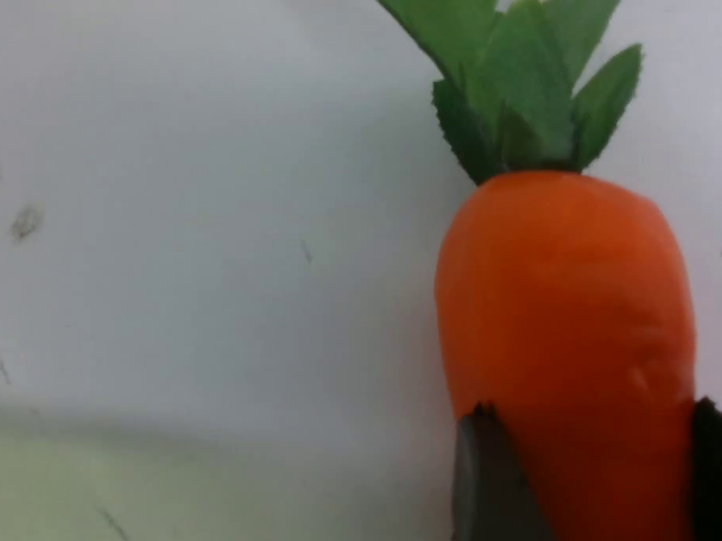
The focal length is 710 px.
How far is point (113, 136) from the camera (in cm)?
17.0
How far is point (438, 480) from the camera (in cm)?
14.1
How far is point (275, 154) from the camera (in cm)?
16.5
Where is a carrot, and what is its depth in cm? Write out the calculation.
Location: (562, 290)
Edge pixels: (436, 300), (682, 257)
Apparent span = √((682 − 436)² + (300 − 257)²) = 250 px
Physical span ≈ 4.1 cm
Depth = focal length × physical span ÷ apparent span = 710 × 4.1 ÷ 250 = 11.6 cm
